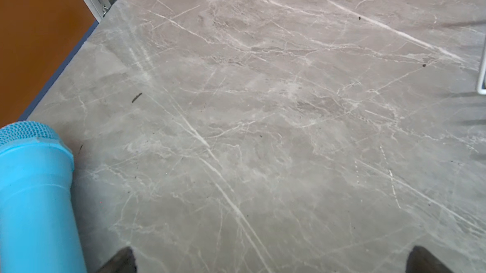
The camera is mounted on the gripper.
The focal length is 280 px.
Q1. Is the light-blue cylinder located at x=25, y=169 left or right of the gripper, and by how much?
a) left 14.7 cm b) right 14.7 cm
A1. a)

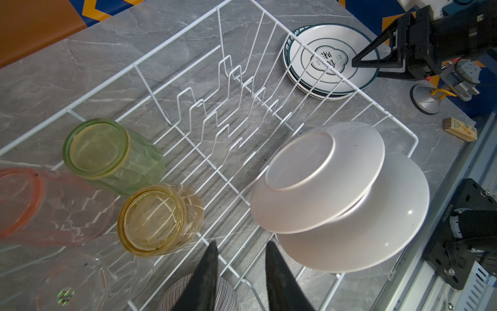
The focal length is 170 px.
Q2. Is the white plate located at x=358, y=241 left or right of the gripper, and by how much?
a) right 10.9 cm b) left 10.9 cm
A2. a)

